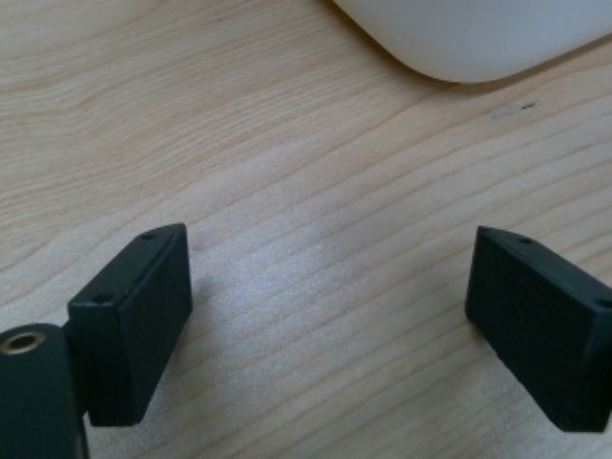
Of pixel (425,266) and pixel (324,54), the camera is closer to pixel (425,266).
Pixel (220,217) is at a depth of 11.9 cm.
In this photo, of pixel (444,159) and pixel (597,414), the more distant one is pixel (444,159).
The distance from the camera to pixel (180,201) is 12.1 cm.
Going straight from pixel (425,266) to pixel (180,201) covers 7.2 cm.
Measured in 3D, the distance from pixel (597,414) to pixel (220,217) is 9.3 cm.
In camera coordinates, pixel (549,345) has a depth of 7.0 cm.
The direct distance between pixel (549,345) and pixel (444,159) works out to 7.4 cm.
